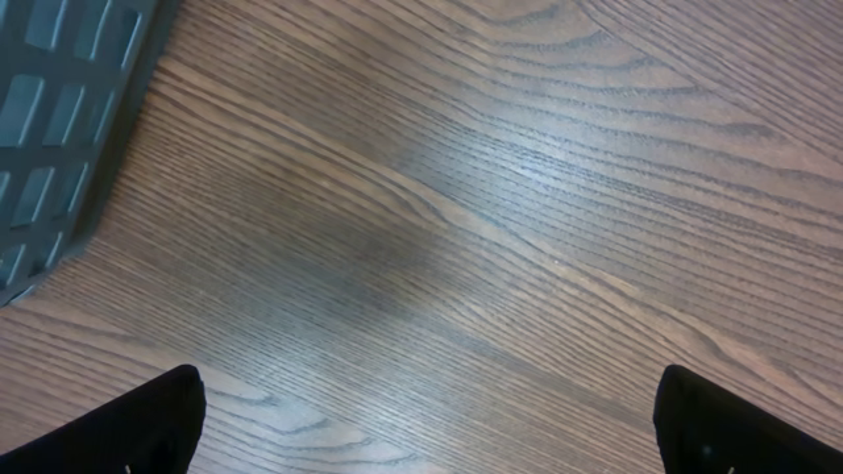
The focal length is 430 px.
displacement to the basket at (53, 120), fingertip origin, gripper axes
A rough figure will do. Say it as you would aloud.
left by fourteen centimetres, up by four centimetres, forward by nine centimetres
